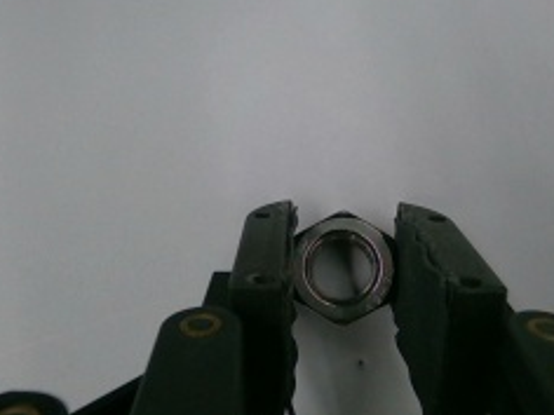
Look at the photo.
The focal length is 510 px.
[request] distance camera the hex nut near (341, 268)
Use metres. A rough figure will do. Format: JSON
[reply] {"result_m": 0.09}
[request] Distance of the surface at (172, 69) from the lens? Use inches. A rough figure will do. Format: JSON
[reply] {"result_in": 5}
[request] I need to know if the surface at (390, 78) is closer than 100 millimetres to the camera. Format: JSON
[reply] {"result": false}
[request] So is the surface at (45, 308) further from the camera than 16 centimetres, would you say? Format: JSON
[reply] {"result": false}
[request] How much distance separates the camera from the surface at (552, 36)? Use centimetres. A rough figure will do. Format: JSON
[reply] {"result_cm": 12}
